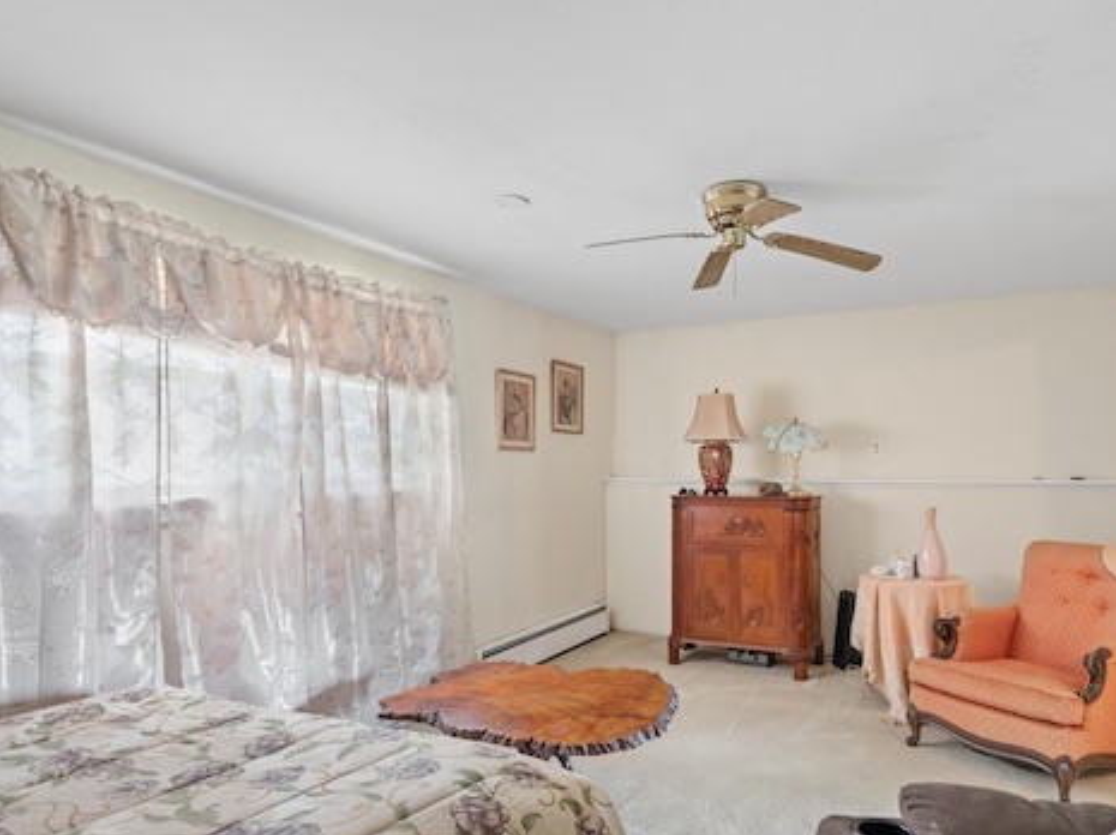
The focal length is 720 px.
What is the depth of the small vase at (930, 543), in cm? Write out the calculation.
Opposite edges: (933, 506), (932, 579)
True size ≈ 37.5 cm
Size in the image = √((933 - 932)² + (579 - 506)²) = 73 px
Depth = focal length · true size / size in the image = 720 · 37.5 / 73 = 369.9 cm
